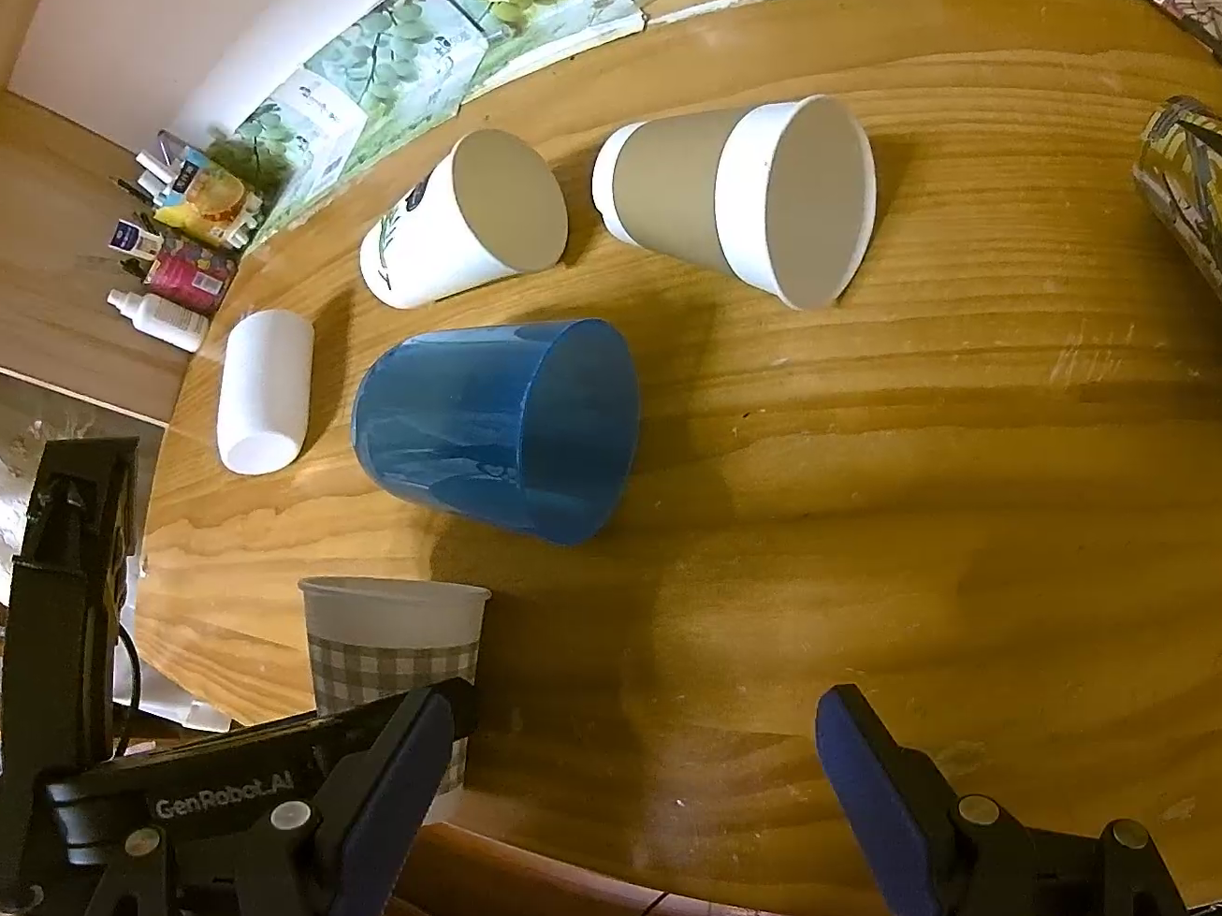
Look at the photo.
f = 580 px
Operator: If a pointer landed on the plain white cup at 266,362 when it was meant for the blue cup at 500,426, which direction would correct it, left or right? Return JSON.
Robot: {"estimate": "right"}
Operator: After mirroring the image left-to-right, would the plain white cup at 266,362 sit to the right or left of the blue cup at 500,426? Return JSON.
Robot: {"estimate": "right"}
